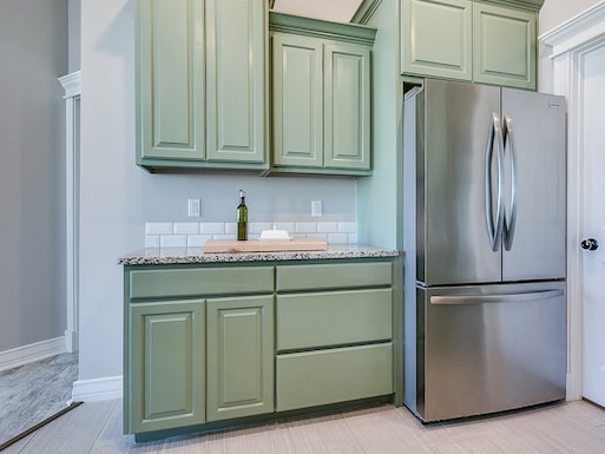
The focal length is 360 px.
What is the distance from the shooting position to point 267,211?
2.61 metres

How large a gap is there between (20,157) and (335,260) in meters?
2.73

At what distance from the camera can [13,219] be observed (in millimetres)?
3022

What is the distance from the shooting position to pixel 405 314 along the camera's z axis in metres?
2.14

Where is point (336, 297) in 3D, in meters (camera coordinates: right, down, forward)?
(0.20, 0.40, 2.05)

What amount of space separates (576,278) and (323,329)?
1.57 meters

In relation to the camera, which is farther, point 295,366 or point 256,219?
point 256,219

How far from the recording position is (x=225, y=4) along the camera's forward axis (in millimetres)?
2105

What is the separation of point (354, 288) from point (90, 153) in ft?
6.04

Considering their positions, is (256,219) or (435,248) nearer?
(435,248)

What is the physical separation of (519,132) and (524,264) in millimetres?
751

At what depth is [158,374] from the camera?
186 cm

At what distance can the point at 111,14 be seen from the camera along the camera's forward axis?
7.86 ft

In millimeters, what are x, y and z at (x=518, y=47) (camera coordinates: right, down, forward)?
(1399, -1161, 2240)

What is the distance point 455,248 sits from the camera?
1.93 meters

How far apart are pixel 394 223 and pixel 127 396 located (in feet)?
5.43

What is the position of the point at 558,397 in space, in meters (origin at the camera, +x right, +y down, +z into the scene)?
(1.52, 1.01, 2.08)

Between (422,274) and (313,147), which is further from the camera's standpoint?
(313,147)

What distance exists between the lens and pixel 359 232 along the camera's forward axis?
2.73m

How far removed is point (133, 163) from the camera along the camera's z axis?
243 centimetres

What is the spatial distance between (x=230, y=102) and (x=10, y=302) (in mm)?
2428
